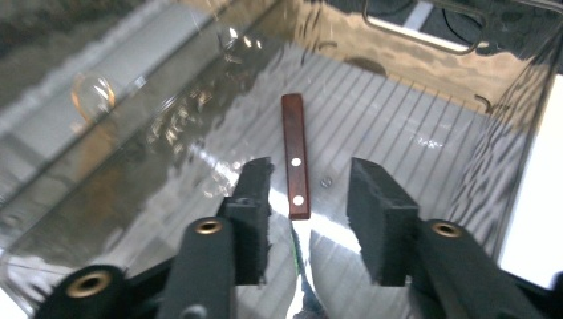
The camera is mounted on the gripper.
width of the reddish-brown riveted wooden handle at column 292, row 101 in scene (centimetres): 1.4
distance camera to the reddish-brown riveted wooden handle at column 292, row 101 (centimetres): 21.7
